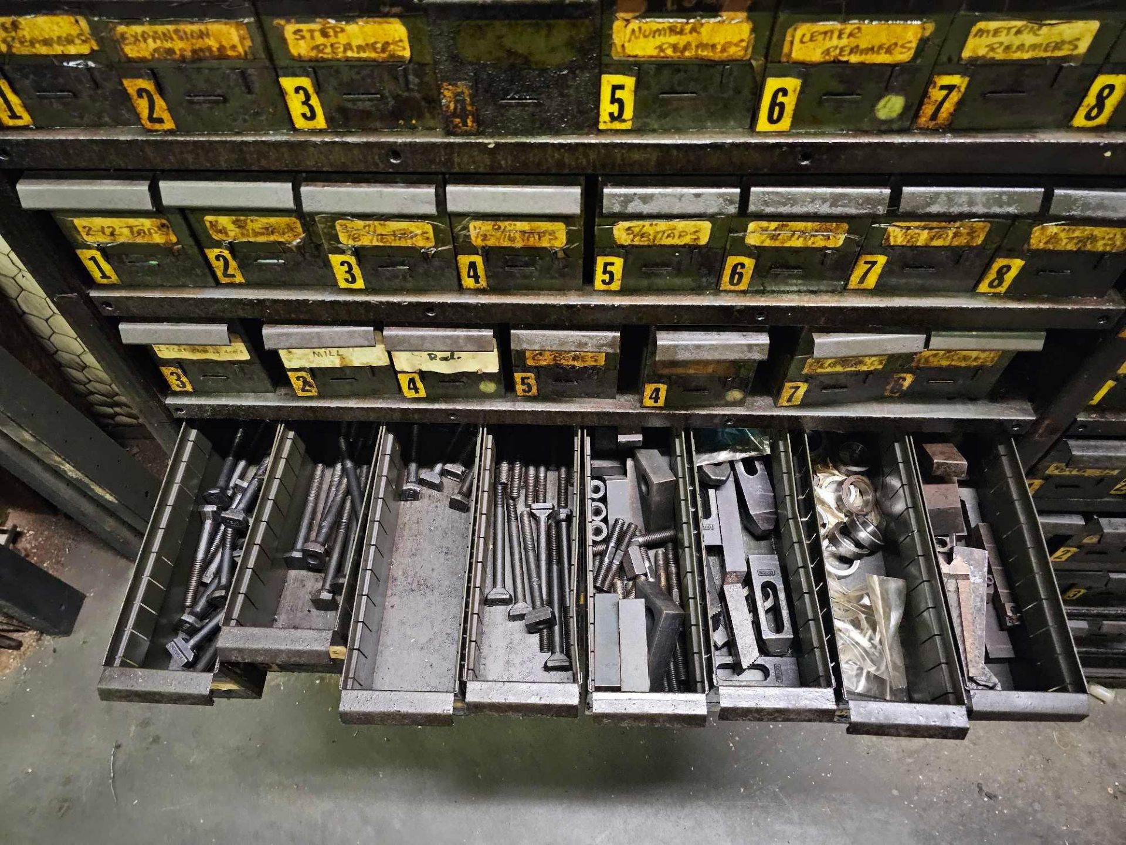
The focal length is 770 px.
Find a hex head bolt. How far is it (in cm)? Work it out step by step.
Pixel: (556, 604)
Edge pixels: (554, 521), (559, 671)
Size in the image = √((559 − 554)² + (671 − 521)²) = 150 px
Real size ≈ 14.7 cm
Distance from the camera = focal length × real size / size in the image = 770 × 14.7 / 150 = 75.5 cm
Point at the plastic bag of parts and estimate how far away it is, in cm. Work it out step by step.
Pixel: (871, 636)
Edge pixels: (865, 577), (877, 698)
Size in the image = √((877 − 865)² + (698 − 577)²) = 122 px
Real size ≈ 11.4 cm
Distance from the camera = focal length × real size / size in the image = 770 × 11.4 / 122 = 72.0 cm
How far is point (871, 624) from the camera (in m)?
0.739
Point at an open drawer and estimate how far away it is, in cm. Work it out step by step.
Pixel: (410, 585)
Edge pixels: (394, 722), (428, 425)
Size in the image = √((428 − 394)² + (722 − 425)²) = 299 px
Real size ≈ 29.6 cm
Distance from the camera = focal length × real size / size in the image = 770 × 29.6 / 299 = 76.2 cm
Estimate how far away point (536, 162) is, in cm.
56.8
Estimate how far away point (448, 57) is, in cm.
52.0
